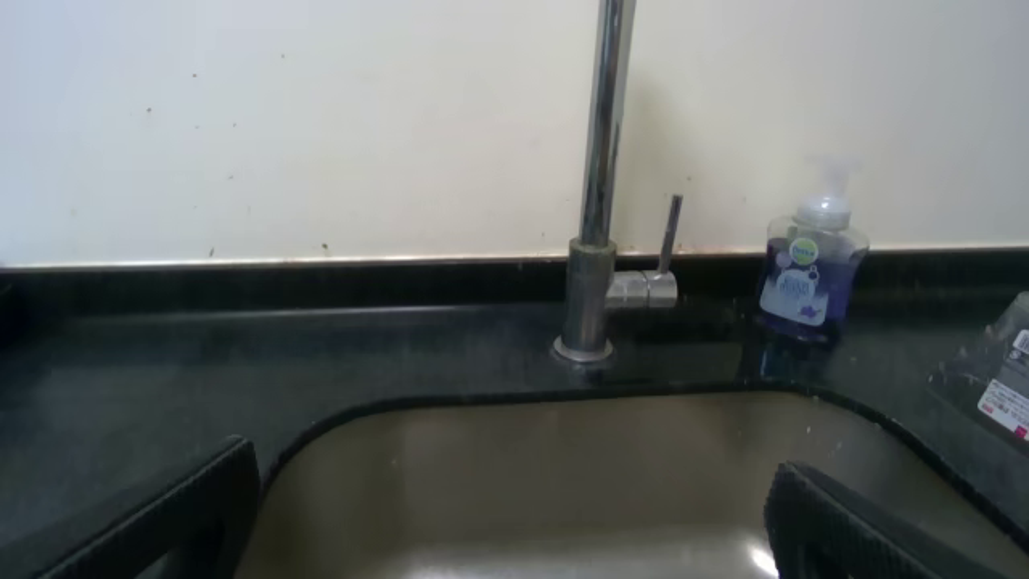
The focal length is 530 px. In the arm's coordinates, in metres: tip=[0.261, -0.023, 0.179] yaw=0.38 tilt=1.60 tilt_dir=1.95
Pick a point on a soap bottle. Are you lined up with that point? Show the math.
Soap bottle: at (812, 264)
Where the gripper would land, going straight down: below the picture
Gap right in the picture: about 0.252 m
Gap up in the picture: about 0.346 m
Picture right, in the arm's axes = (cos(yaw), sin(yaw)) = (cos(0.38), sin(0.38)) = (0.929, 0.371)
Picture up, in the arm's axes = (-sin(yaw), cos(yaw)) = (-0.371, 0.929)
Move = gap right * picture right + gap up * picture up = 0.252 * (0.929, 0.371) + 0.346 * (-0.371, 0.929) = (0.106, 0.415) m
New position = tip + move = (0.261, -0.023) + (0.106, 0.415) = (0.367, 0.392) m
Length of the move = sqrt(0.106^2 + 0.415^2) = 0.428 m
Lined up (within 0.02 m)? 0.428 >= 0.02, so no
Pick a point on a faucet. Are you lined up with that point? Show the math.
Faucet: at (606, 177)
Where the gripper would land, going straight down: below the picture
Gap right in the picture: about 0.063 m
Gap up in the picture: about 0.306 m
Picture right, in the arm's axes = (cos(yaw), sin(yaw)) = (cos(0.38), sin(0.38)) = (0.929, 0.371)
Picture up, in the arm's axes = (-sin(yaw), cos(yaw)) = (-0.371, 0.929)
Move = gap right * picture right + gap up * picture up = 0.063 * (0.929, 0.371) + 0.306 * (-0.371, 0.929) = (-0.055, 0.308) m
New position = tip + move = (0.261, -0.023) + (-0.055, 0.308) = (0.206, 0.285) m
Length of the move = sqrt((-0.055)^2 + 0.308^2) = 0.313 m
Lined up (within 0.02 m)? 0.313 >= 0.02, so no
